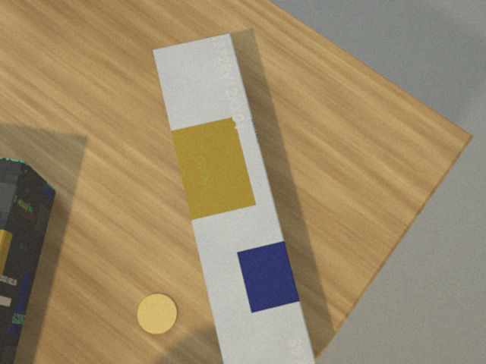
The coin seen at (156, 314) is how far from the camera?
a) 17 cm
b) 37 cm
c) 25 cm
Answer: b) 37 cm
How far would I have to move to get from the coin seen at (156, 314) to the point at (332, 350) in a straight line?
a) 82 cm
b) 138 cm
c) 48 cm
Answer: a) 82 cm
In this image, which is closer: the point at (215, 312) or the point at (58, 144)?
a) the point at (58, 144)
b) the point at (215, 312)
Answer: b) the point at (215, 312)
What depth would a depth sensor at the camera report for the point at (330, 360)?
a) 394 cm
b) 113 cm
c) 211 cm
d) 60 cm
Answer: b) 113 cm
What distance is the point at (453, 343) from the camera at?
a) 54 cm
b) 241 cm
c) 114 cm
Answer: c) 114 cm
